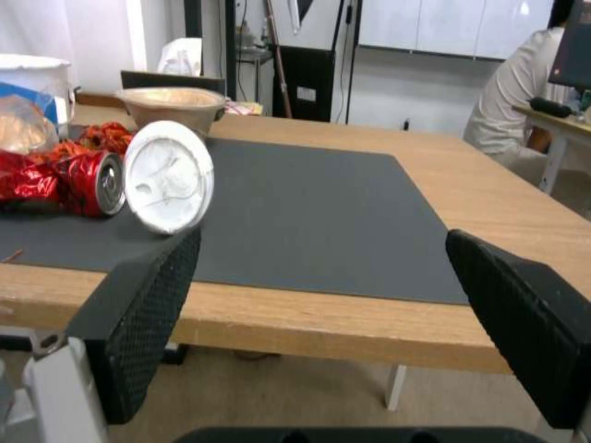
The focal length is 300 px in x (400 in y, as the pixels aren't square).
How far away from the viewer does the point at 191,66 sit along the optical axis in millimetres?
723

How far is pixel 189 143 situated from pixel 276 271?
0.404 ft

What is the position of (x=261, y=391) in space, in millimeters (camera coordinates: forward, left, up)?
(1060, 123, -445)

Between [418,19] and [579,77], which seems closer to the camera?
[579,77]

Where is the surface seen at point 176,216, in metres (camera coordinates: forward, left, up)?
(0.292, 0.117, 0.006)

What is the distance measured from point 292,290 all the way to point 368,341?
0.071 meters

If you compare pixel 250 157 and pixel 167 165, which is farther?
pixel 250 157

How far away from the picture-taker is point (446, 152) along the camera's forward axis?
66.0 centimetres

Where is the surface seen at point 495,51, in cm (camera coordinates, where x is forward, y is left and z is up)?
(234.5, -159.1, 103.8)

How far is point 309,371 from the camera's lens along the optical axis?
3.751ft

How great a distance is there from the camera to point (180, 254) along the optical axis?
0.099m

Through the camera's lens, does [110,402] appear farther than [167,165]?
No

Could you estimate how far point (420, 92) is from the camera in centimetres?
277.9

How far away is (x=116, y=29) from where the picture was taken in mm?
710

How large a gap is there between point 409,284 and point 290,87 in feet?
8.618

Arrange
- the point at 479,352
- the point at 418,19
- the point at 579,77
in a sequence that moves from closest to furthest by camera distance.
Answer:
1. the point at 479,352
2. the point at 579,77
3. the point at 418,19

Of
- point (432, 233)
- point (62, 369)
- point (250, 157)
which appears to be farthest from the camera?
point (250, 157)

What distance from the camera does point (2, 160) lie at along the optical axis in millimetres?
310

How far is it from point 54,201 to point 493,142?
1.973 metres

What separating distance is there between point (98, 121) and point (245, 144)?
0.345 meters

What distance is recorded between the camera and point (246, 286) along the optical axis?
0.849ft

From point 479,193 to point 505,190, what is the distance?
0.062 m

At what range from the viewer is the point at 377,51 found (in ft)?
8.759
